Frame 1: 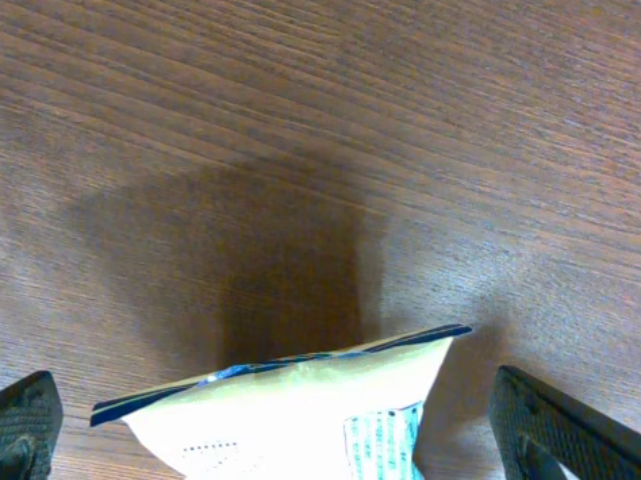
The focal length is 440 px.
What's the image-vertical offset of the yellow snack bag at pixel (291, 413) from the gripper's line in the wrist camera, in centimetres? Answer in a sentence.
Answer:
For the arm to point straight at the yellow snack bag at pixel (291, 413), its up/down shift in the gripper's own frame is 5.7 centimeters down.
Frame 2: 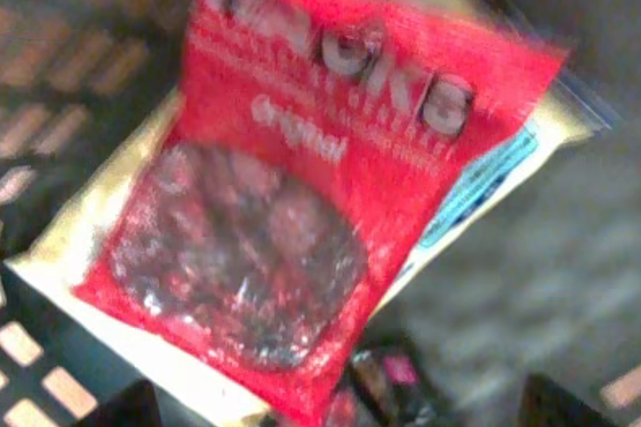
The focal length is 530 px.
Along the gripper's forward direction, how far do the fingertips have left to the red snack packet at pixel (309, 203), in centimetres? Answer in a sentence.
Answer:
The remaining forward travel before the fingers are even with the red snack packet at pixel (309, 203) is 8.7 centimeters.
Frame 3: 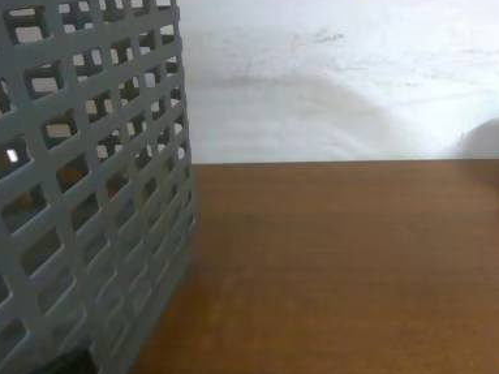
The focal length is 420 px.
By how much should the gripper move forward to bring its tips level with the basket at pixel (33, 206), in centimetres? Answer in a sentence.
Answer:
Measured along the approach axis, the fingertips are short of the basket at pixel (33, 206) by 10.5 centimeters.
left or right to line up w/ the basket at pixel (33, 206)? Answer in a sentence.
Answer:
With the gripper as reference, the basket at pixel (33, 206) sits to the left.
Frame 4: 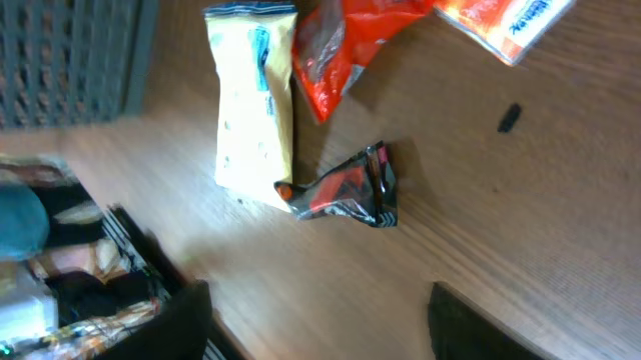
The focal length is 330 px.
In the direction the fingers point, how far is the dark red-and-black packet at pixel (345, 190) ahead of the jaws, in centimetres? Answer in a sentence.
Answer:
For the fingertips to be even with the dark red-and-black packet at pixel (345, 190), the arm must advance 21.1 centimeters.
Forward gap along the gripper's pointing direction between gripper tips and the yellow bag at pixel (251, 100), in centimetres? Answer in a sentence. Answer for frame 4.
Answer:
Depth-wise, along the approach, the yellow bag at pixel (251, 100) lies in front of the fingers by 28.7 centimeters.
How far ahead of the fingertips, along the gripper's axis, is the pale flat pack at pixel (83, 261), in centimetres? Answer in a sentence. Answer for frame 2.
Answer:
The forward distance from the fingertips along the gripper's pointing direction to the pale flat pack at pixel (83, 261) is 12.1 centimeters.
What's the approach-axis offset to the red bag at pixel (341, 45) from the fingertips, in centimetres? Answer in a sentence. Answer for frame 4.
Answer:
Ignoring sideways offset, the red bag at pixel (341, 45) is ahead of the fingertips along the gripper's pointing direction by 22.5 centimeters.
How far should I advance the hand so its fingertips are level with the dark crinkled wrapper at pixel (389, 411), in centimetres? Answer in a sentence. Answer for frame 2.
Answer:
Ignoring sideways offset, the dark crinkled wrapper at pixel (389, 411) is ahead of the fingertips along the gripper's pointing direction by 11.4 centimeters.
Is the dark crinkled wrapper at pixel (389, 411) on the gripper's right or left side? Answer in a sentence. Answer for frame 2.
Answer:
To reach the dark crinkled wrapper at pixel (389, 411), the hand has to go right.
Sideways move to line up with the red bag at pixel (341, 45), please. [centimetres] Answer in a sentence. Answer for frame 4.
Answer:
Centering the tool tip on the red bag at pixel (341, 45) calls for a sideways translation of 1.8 centimeters right.
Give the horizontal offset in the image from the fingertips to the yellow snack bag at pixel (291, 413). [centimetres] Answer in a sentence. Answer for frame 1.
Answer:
Measured sideways from the fingers, the position of the yellow snack bag at pixel (291, 413) is 0.5 centimeters right.
